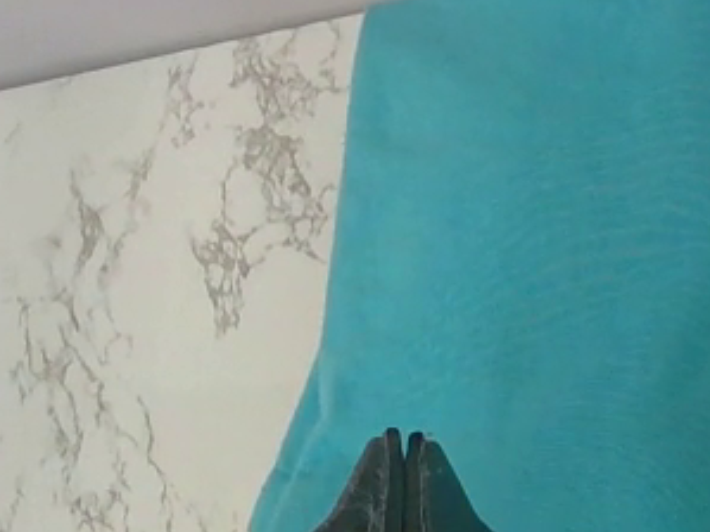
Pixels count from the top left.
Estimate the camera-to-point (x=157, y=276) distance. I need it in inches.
Close to 16.5 inches.

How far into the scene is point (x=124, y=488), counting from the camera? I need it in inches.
15.5 inches.

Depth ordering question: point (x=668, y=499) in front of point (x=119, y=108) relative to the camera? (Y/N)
Y

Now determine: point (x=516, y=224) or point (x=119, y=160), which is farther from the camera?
Point (x=119, y=160) is further away.

